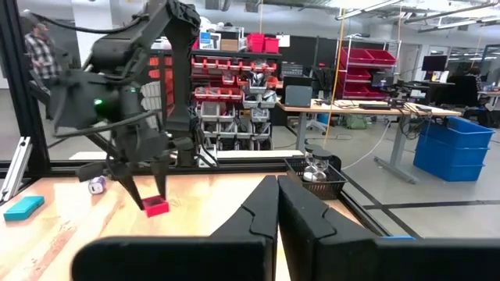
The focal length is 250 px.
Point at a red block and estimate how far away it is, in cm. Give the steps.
Position in the image: (157, 207)
Edge pixels: (145, 208), (167, 202)
Span in pixels = √((167 − 145)² + (208 − 202)²) = 23 px
True span ≈ 3.8 cm
Depth = focal length × true span ÷ span in pixels = 250 × 3.8 ÷ 23 = 41.3 cm
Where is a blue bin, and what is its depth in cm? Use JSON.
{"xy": [464, 133], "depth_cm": 254.8}
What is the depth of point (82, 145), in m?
2.979
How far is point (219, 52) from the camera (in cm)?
215.8
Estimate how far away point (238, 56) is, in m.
2.214
